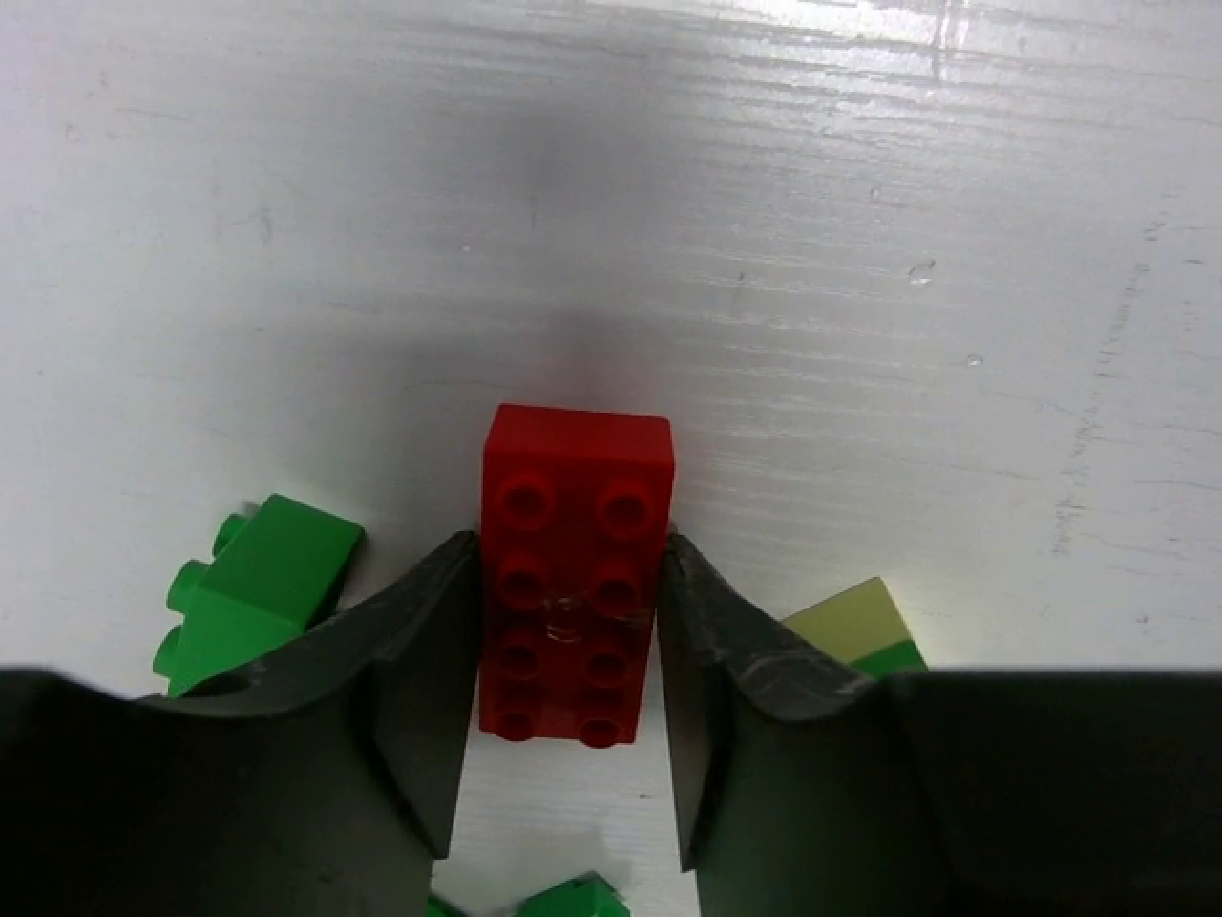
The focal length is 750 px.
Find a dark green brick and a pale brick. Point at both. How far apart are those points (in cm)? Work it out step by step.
Dark green brick: pixel (258, 583), depth ≈ 12.7 cm
Pale brick: pixel (856, 621), depth ≈ 14.5 cm
Gap in the image plane ≈ 10.9 cm
Depth gap = 14.5 - 12.7 = 1.8 cm
Distance = √(gap in the image plane² + depth gap²) = √(10.9² + 1.8²) = 11.0 cm
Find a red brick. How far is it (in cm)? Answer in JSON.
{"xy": [579, 478], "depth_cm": 12.4}
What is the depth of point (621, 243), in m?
0.12
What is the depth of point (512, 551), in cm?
13.1
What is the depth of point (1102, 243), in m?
0.12
